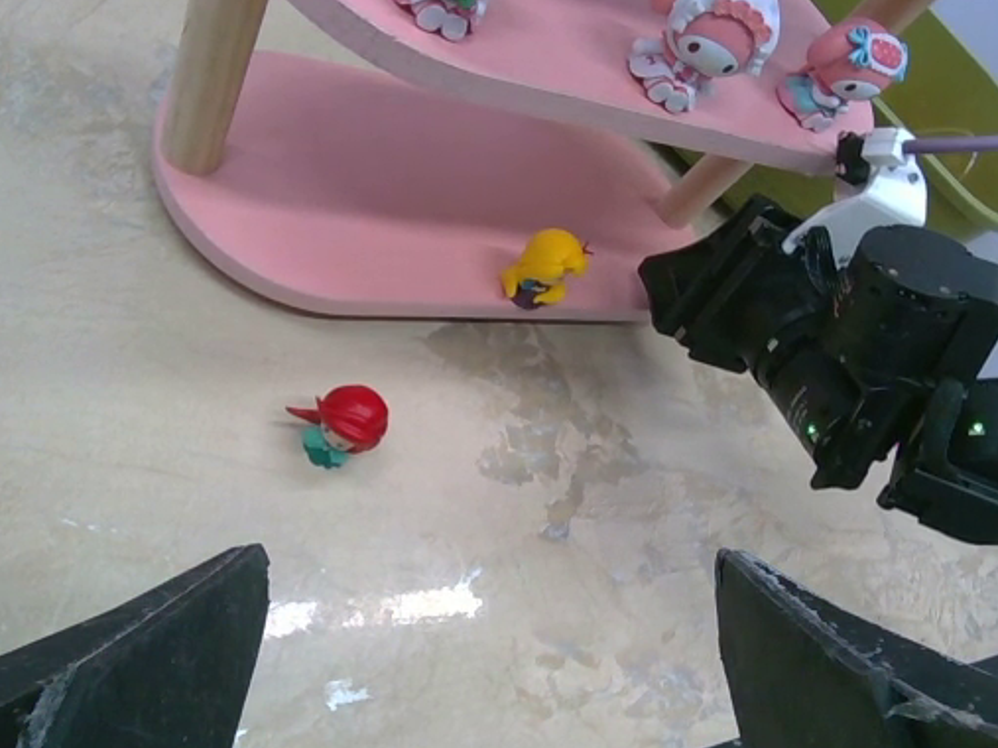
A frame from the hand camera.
Input: What forward distance along the approach axis separates the fingertips from the small yellow toy @ (554, 256)? Reply in plain English.
Output: Only counting the approach direction, the small yellow toy @ (554, 256) is forward of the fingertip plane by 29.6 cm.
Input: Going 44 cm along the direction the fingers point: short of the wooden post @ (195, 154) still?
Output: No
Input: The small yellow toy @ (554, 256) sideways from the fingers: how far? Reply in plain English.
Output: The lateral shift required before the jaws line up with the small yellow toy @ (554, 256) is 2.4 cm right.
Input: quick check: the small red toy @ (349, 416) left or right of the tool tip
Reply in plain English.
Output: To reach the small red toy @ (349, 416), the hand has to go left.
Input: What is the depth gap between the gripper fingertips and the small red toy @ (349, 416), along the approach direction only? Reply in plain English.
Output: The approach-axis offset between the TCP and the small red toy @ (349, 416) is 17.6 cm.
Input: Could you work out how far sideways the hand must move to line up with the wooden post @ (195, 154)? Reply in plain English.
Output: Seen from the wrist camera, the wooden post @ (195, 154) is offset from the fingertips by 15.9 cm left.
